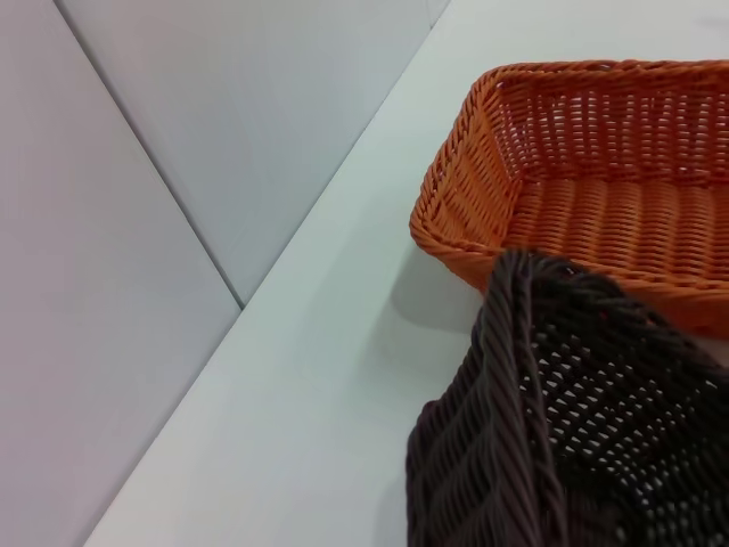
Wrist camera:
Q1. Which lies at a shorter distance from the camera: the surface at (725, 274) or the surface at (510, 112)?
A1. the surface at (725, 274)

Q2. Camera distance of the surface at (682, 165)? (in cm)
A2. 51.3 centimetres

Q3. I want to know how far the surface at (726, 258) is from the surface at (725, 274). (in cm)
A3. 1.5 centimetres

